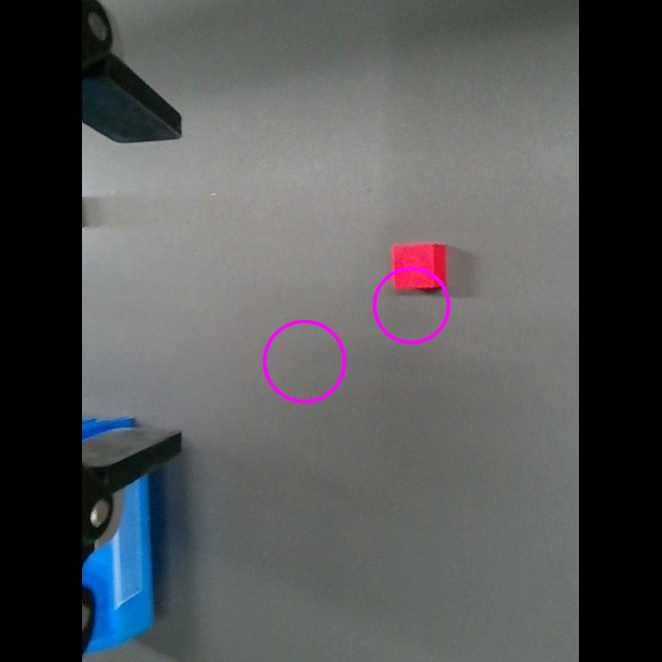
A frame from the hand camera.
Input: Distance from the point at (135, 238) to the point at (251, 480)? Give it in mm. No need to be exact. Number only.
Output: 335
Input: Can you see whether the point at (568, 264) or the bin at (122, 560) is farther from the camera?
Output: bin at (122, 560)
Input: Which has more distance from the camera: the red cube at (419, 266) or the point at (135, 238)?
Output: point at (135, 238)
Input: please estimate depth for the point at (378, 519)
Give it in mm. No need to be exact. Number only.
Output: 489
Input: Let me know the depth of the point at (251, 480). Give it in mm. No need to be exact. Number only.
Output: 567
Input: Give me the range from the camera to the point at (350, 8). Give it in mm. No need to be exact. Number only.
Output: 440
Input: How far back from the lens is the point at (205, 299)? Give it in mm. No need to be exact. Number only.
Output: 574
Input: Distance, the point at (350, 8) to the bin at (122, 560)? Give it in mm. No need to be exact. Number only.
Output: 656
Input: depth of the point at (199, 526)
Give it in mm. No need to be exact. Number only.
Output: 620
